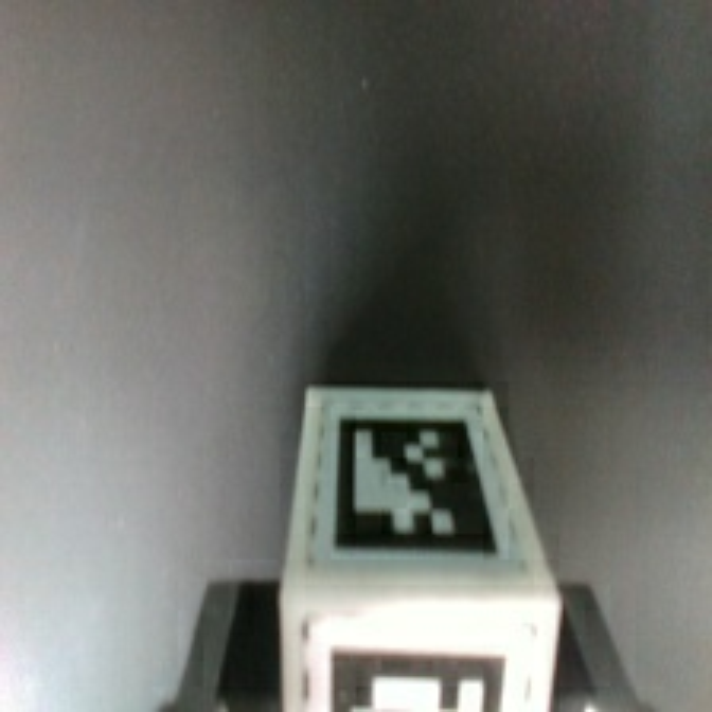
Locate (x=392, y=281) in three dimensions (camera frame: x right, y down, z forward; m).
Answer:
(0.005, -0.006, 0.080)

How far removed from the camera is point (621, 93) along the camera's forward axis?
73 mm

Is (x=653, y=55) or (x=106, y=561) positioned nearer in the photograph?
(x=653, y=55)

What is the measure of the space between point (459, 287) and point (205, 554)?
0.174ft

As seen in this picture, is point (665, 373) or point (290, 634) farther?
point (665, 373)

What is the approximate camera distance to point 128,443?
88 millimetres

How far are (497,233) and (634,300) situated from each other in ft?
0.073

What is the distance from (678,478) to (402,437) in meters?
0.049

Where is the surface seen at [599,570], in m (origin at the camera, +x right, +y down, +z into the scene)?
(0.042, 0.022, 0.089)

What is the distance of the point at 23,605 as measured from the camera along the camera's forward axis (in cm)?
9.6

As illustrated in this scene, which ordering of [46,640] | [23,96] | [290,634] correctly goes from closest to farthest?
[290,634]
[23,96]
[46,640]

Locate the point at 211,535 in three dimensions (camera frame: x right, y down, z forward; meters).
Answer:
(-0.027, 0.019, 0.091)

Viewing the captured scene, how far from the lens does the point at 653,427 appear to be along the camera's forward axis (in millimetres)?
83

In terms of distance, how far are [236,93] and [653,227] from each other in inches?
2.52

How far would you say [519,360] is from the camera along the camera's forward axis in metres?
0.082

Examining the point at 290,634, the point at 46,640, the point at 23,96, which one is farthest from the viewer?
the point at 46,640

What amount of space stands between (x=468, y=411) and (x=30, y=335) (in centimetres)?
7.4

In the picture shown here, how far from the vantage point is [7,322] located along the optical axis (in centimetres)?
8.5

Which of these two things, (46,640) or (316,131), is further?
(46,640)

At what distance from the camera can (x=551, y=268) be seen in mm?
78

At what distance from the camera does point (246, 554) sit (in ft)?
0.301

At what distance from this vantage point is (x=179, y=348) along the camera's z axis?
8.4 centimetres

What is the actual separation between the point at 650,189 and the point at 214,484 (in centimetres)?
7.6
